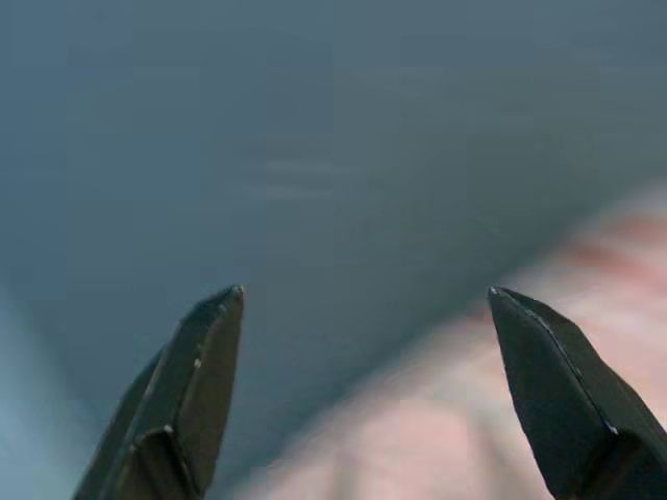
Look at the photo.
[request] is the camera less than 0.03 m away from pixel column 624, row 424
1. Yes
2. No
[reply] 2.
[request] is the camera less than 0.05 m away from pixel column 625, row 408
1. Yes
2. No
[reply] 2.
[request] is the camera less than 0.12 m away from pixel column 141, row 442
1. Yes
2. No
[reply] 1.
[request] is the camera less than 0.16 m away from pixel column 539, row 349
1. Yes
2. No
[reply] 1.
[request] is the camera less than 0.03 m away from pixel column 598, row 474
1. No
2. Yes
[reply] 1.
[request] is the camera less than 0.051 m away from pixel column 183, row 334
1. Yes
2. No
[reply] 2.
